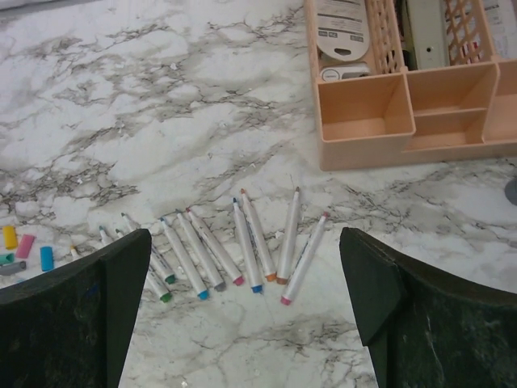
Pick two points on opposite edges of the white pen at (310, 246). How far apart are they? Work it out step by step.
Real size ≈ 11.1 cm
Edges: (285, 304), (326, 212)
Apparent size = √((326 − 285)² + (304 − 212)²) = 101 px
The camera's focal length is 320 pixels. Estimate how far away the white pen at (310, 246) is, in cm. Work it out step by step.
Distance = focal length × real size ÷ apparent size = 320 × 11.1 ÷ 101 = 35.2 cm
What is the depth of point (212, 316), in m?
0.358
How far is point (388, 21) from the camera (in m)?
0.327
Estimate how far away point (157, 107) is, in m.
0.438
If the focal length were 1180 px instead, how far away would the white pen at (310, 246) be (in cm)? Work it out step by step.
Distance = focal length × real size ÷ apparent size = 1180 × 11.1 ÷ 101 = 129.7 cm
